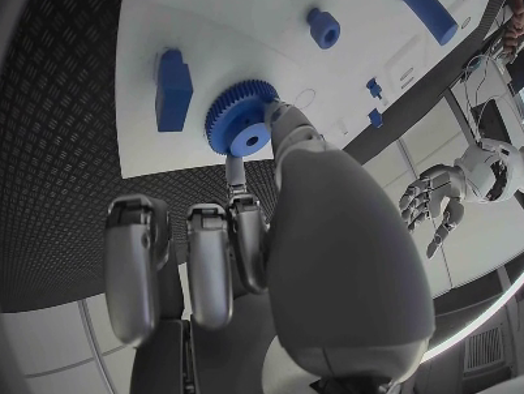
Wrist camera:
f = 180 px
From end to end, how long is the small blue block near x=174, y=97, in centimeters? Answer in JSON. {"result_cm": 3.3}
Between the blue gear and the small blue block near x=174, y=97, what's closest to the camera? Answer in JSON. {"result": "small blue block"}
